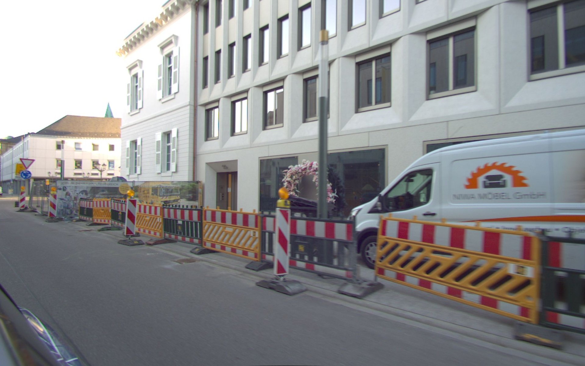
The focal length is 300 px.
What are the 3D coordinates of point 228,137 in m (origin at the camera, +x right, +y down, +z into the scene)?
(-3.28, -2.39, 16.85)

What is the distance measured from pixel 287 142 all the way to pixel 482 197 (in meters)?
9.41

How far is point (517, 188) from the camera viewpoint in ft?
15.0

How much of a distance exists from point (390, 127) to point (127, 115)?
2291cm

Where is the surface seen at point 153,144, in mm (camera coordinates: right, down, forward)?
(-9609, -2596, 21753)

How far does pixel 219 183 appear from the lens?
60.3ft

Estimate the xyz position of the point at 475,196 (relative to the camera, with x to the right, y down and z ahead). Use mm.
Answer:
(3068, 229, 4970)

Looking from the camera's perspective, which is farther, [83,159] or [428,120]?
[83,159]

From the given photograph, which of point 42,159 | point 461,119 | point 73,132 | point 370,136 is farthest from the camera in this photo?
point 73,132

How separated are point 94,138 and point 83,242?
217ft

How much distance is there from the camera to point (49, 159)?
61.1 metres

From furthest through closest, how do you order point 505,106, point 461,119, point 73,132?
point 73,132 → point 461,119 → point 505,106

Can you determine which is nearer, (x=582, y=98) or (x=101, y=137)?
(x=582, y=98)

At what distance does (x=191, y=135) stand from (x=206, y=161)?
1995mm

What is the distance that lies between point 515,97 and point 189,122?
1606cm

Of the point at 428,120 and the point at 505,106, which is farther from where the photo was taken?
the point at 428,120

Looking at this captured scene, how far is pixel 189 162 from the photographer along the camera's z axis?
60.8 feet

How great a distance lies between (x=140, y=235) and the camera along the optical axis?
1054 centimetres

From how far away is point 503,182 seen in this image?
4.72 meters

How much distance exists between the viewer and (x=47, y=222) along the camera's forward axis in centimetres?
1426

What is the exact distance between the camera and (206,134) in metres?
18.6

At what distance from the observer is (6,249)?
752cm

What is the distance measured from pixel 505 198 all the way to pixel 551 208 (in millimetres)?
548
